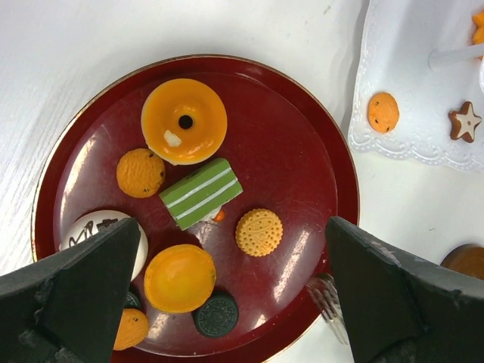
If this image were spun half a turn, would the gripper appear left of the orange donut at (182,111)?
yes
If I tell the robot to shift its gripper rightward in the camera frame, will that help it reach the orange donut?
no
